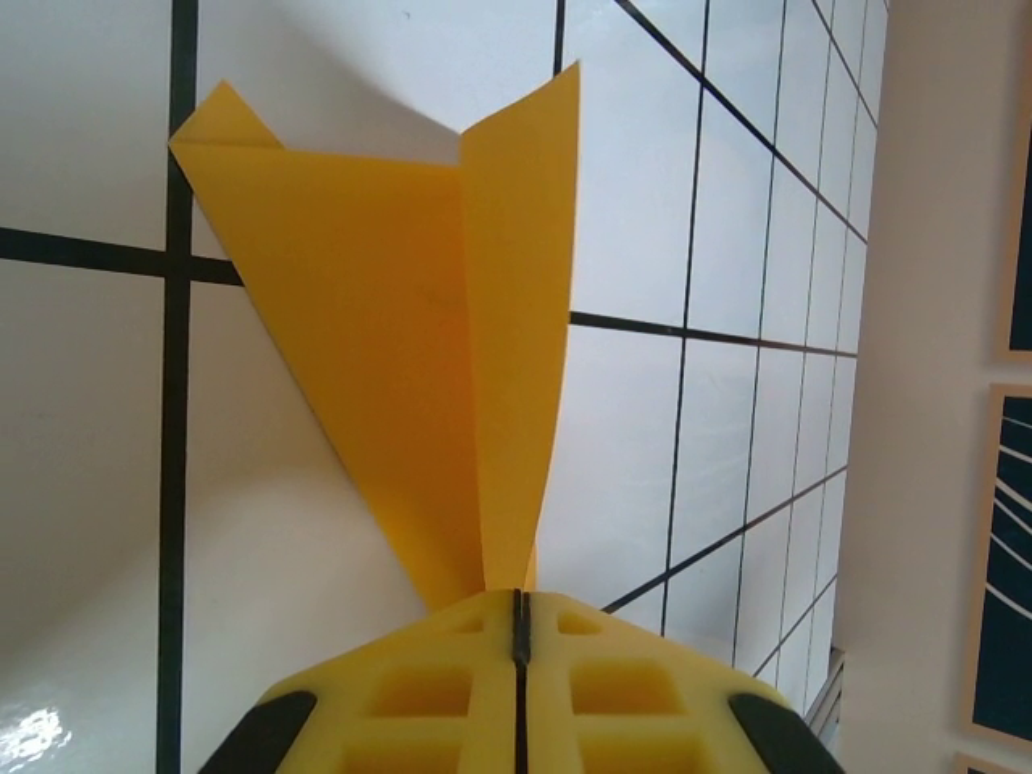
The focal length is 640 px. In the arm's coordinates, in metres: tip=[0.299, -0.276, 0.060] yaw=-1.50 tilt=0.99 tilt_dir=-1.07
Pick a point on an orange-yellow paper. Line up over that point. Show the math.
Orange-yellow paper: pixel (407, 282)
Where the gripper would land: (310, 551)
Error right in the image ≈ 0.019 m
Error up in the image ≈ 0.052 m
Image right, in the arm's axes = (cos(yaw), sin(yaw)) = (cos(-1.50), sin(-1.50)) = (0.071, -0.997)
Image up, in the arm's axes = (-sin(yaw), cos(yaw)) = (0.997, 0.071)
Move = error right × image right + error up × image up = 0.019 × (0.071, -0.997) + 0.052 × (0.997, 0.071) = (0.053, -0.015) m
Goal = tip + move = (0.299, -0.276) + (0.053, -0.015) = (0.352, -0.291) m
Distance to move = √(0.053² + (-0.015)²) = 0.055 m
Lined up before the move (within 0.02 m)? 0.055 ≥ 0.02, so no
